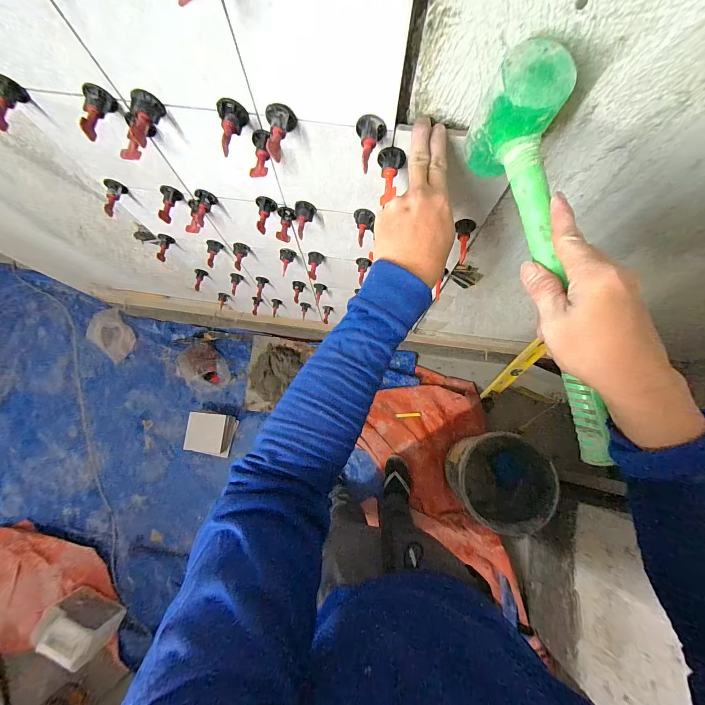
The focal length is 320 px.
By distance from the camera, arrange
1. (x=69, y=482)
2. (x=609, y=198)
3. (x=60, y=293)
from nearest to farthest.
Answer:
(x=609, y=198) < (x=69, y=482) < (x=60, y=293)

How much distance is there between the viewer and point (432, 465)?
4.484ft

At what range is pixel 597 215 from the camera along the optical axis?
0.454m

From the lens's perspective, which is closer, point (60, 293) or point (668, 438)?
point (668, 438)

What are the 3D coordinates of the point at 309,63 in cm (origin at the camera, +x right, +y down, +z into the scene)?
(-4.0, -26.7, 29.5)

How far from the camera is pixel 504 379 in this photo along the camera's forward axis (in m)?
1.239

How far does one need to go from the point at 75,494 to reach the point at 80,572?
0.304 metres

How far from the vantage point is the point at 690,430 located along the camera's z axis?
0.709 ft

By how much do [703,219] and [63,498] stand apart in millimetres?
2067

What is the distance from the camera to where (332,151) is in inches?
15.14

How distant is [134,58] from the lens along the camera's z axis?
0.308 metres

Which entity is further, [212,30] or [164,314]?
[164,314]

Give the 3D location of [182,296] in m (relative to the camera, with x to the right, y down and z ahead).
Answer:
(-0.568, -0.186, 1.067)

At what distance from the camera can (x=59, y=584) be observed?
4.257 feet

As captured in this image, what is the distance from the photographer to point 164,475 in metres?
1.372

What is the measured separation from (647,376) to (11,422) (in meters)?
2.091

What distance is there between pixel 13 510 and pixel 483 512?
75.63 inches

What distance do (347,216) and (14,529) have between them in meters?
1.816

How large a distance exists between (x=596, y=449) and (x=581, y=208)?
1.143ft

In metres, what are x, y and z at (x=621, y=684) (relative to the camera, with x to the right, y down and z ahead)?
(0.688, 0.850, 0.819)

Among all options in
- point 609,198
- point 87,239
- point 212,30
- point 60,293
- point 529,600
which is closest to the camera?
point 212,30

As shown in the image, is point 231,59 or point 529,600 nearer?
point 231,59

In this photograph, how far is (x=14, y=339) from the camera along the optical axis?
4.898 ft
